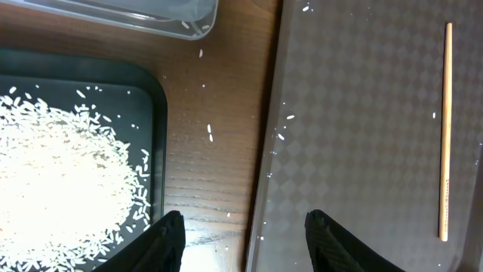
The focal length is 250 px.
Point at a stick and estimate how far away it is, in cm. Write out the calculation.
Pixel: (446, 129)
Edge pixels: (443, 241), (449, 23)
Apparent span = √((449 - 443)² + (241 - 23)²) = 218 px
True span ≈ 24.3 cm
Depth = focal length · true span / apparent span = 250 · 24.3 / 218 = 27.9 cm
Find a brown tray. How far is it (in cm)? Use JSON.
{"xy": [362, 129], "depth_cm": 23.8}
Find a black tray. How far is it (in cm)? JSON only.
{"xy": [154, 113], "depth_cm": 18.2}
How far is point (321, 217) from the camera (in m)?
0.082
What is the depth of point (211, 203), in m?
0.204
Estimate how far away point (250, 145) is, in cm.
21.0
